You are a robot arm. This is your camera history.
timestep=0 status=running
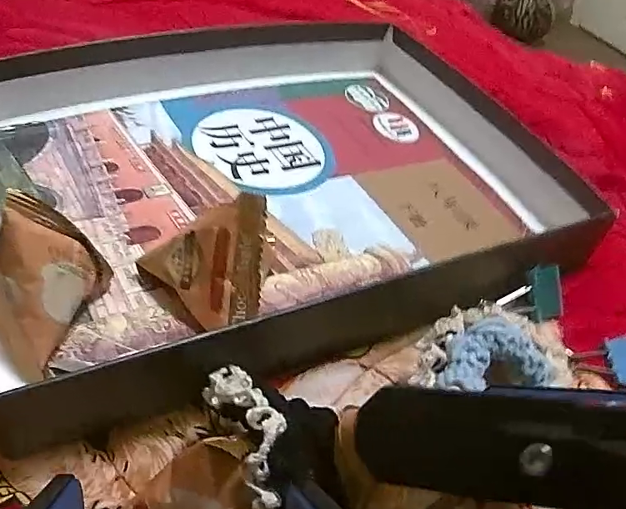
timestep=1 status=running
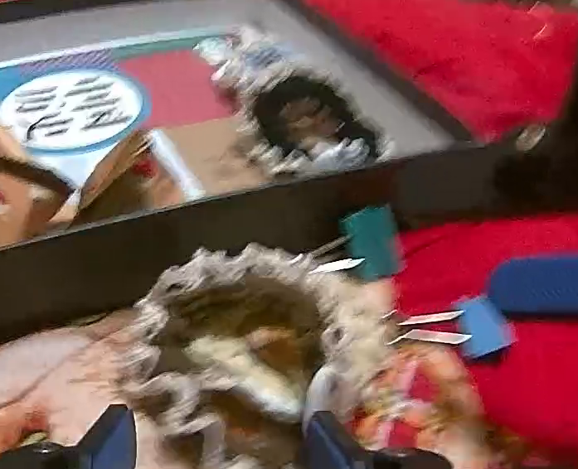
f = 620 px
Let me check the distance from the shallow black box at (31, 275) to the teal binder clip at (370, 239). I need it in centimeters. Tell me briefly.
About 12.3 cm apart.

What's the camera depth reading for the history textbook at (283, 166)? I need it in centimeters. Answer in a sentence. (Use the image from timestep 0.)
The history textbook at (283, 166) sits about 33.2 cm away.

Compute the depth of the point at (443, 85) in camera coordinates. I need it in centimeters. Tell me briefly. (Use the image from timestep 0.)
Around 41.3 cm.

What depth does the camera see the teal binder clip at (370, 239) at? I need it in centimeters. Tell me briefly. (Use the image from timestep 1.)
Roughly 23.4 cm from the viewpoint.

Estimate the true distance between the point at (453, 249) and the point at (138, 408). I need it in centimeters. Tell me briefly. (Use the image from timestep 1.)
Close to 14.5 cm.

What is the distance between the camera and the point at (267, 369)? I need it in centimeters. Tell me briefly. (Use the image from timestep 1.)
18.2 cm.

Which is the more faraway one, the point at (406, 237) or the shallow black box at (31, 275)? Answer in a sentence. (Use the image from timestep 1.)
I think the point at (406, 237).

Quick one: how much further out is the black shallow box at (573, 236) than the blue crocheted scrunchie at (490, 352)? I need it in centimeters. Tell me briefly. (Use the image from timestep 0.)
About 8.3 cm.

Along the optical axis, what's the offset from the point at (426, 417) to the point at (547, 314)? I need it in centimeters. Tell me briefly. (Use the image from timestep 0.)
By about 18.1 cm.

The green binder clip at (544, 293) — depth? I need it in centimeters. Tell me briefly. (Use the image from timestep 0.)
Close to 29.2 cm.

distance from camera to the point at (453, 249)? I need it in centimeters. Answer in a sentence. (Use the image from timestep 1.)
Its depth is about 25.5 cm.

